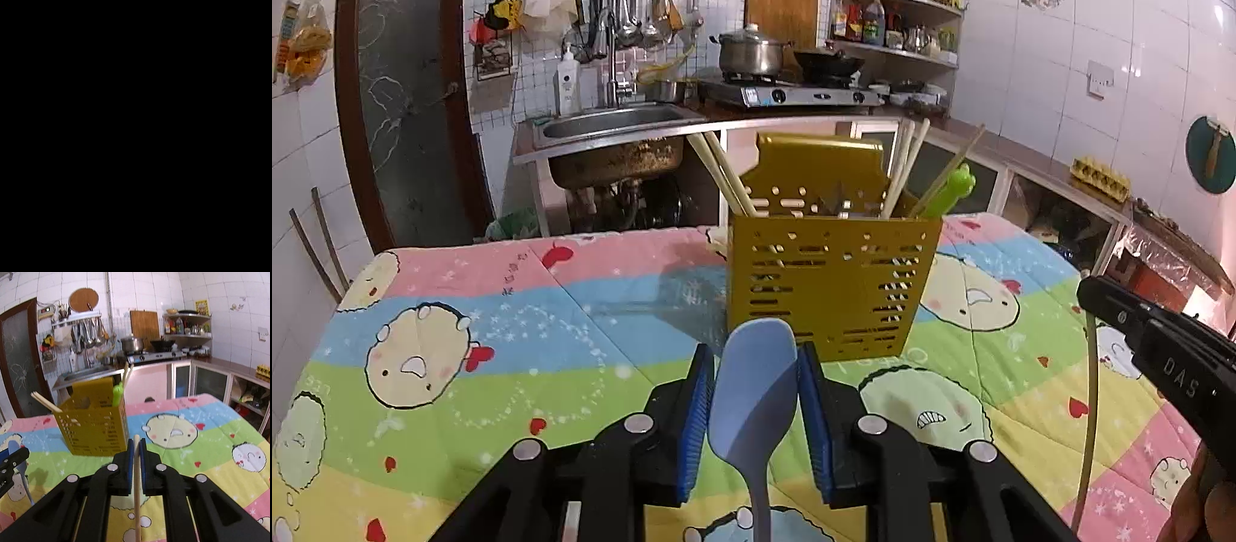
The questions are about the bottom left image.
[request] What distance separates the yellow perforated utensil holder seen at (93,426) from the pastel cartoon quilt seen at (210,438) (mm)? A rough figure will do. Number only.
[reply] 280
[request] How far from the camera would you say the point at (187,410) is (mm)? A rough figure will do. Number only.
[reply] 411
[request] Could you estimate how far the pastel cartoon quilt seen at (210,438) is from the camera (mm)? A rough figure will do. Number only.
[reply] 286
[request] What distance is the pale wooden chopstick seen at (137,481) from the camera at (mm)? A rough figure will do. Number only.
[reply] 109
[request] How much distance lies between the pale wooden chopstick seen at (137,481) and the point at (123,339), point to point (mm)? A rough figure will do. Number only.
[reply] 1390
